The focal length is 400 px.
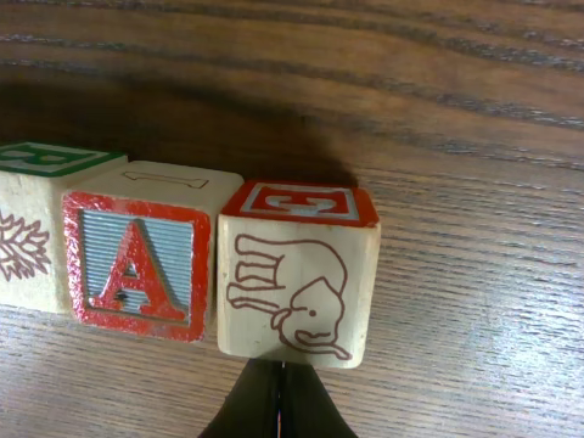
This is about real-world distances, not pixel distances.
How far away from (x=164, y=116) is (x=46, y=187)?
0.115 feet

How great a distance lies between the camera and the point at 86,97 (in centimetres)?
9.6

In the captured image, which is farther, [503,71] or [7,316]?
[7,316]

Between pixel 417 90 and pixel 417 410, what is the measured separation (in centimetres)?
9.1

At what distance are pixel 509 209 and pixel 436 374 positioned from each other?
0.051 metres

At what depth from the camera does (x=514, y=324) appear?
0.350ft

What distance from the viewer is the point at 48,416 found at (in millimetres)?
132

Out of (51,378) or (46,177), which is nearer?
(46,177)

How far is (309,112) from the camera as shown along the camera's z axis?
0.094m

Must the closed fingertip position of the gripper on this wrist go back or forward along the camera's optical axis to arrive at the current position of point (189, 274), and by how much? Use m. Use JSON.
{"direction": "back", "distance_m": 0.020}

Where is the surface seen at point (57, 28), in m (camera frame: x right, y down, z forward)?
(-0.056, -0.046, 0.092)

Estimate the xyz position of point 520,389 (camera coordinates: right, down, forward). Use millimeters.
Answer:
(64, 48, 113)

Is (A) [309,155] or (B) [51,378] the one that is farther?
(B) [51,378]

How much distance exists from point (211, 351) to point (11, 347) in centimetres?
6.7

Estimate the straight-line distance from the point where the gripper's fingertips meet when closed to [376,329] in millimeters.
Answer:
32

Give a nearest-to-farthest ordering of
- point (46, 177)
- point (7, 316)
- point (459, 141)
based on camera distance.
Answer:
point (46, 177) < point (459, 141) < point (7, 316)

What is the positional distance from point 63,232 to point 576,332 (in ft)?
0.414

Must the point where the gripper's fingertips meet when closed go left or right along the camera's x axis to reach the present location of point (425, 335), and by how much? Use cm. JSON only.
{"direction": "right", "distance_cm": 4.0}

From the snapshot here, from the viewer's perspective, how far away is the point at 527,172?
0.094 m

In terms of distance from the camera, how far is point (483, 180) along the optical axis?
0.095 meters

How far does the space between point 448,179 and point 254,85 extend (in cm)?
5.1

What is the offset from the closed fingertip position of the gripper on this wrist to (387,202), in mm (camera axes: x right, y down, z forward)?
(27, -39, 4)

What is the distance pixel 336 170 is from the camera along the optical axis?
0.098m

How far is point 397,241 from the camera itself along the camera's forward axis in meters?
0.102

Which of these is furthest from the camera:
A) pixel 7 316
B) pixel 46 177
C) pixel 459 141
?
pixel 7 316

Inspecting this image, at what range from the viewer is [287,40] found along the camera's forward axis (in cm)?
8.9

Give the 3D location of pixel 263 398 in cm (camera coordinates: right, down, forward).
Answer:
(-0.5, 3.0, 6.6)
